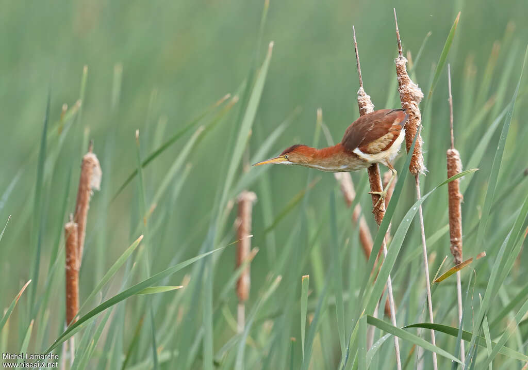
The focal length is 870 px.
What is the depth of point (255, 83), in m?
1.903
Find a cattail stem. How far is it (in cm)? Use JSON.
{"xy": [455, 210], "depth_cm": 170.8}
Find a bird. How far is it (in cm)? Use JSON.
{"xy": [355, 147], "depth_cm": 141.5}
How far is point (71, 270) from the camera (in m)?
1.860
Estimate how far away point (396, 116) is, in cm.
141.2
